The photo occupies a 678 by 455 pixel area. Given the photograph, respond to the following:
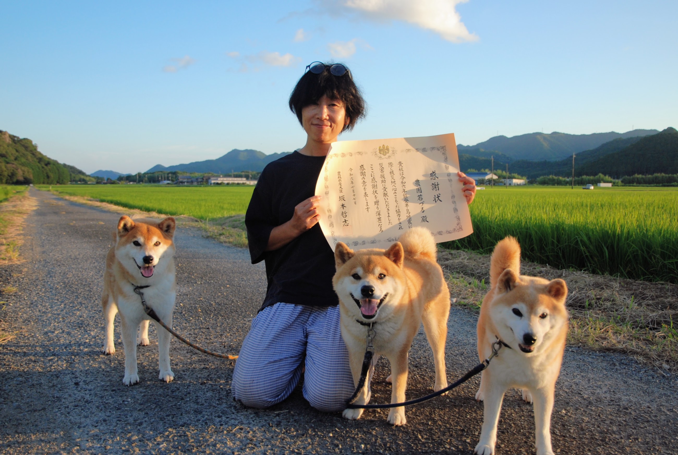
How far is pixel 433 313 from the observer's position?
10.0 ft

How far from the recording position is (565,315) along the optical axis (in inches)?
84.0

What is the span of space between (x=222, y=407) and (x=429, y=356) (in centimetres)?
194

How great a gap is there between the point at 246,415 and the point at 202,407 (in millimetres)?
349

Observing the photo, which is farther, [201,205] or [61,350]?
[201,205]

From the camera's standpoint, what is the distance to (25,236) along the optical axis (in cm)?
1189

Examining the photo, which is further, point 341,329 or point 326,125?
point 326,125

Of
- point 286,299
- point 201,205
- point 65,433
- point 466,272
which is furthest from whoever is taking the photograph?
point 201,205

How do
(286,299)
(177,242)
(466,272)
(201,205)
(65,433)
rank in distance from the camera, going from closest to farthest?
(65,433)
(286,299)
(466,272)
(177,242)
(201,205)

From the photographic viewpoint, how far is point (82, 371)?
3334 mm

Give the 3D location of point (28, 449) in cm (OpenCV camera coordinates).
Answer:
(-180, 128, 225)

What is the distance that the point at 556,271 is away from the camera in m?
6.18

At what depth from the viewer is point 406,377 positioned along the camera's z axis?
8.94 feet

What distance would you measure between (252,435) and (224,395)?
2.08ft

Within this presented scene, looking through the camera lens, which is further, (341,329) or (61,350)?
(61,350)

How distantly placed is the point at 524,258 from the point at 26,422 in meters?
7.41

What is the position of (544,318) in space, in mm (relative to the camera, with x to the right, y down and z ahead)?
(1080, 479, 2051)

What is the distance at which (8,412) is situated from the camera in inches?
105

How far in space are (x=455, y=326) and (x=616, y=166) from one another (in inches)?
1940

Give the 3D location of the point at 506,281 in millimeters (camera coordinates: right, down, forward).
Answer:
(956, 309, 2219)

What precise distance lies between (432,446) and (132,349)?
243 cm

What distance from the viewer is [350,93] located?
350 centimetres

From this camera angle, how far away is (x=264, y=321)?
3193mm
